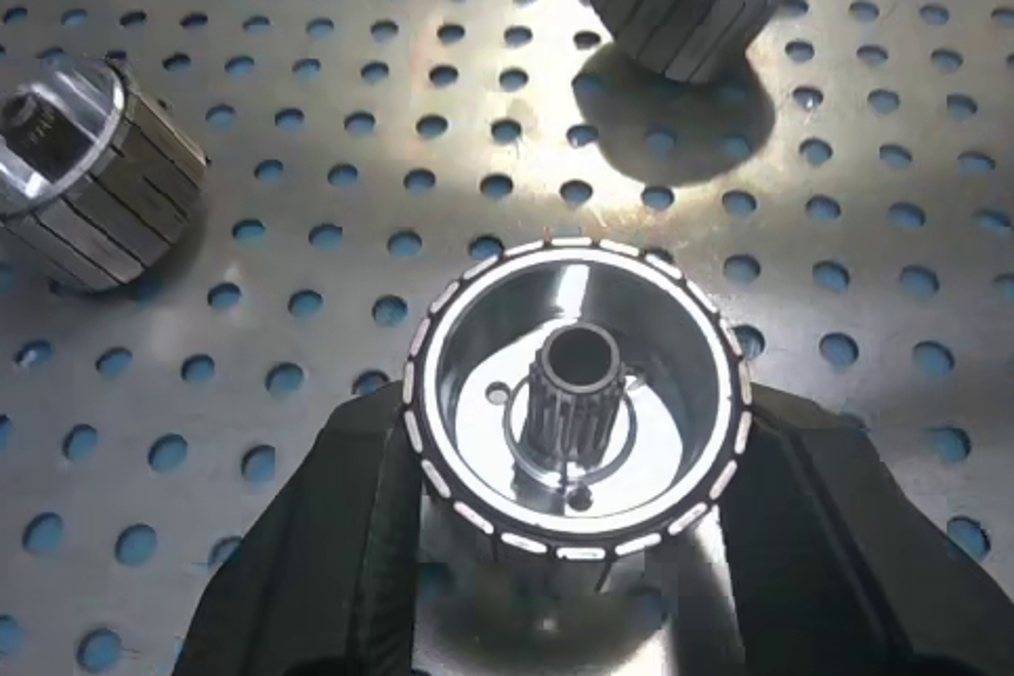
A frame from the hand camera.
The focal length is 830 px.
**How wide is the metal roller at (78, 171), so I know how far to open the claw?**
Around 0.036 m.

